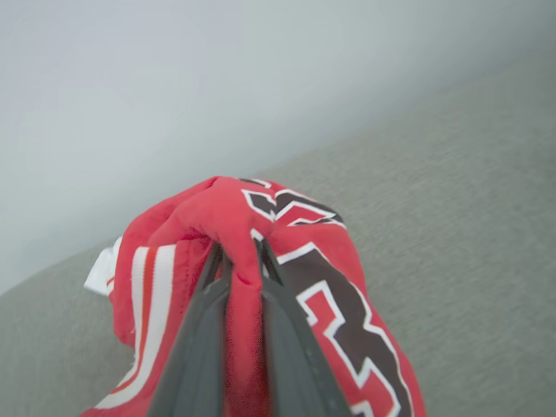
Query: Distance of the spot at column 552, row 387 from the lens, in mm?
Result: Close to 172 mm.
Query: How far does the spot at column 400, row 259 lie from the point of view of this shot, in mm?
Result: Its depth is about 238 mm.
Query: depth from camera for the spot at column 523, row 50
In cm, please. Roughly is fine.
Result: Somewhere near 43 cm.
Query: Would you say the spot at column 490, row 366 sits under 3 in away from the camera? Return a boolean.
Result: False
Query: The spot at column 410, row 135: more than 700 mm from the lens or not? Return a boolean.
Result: False
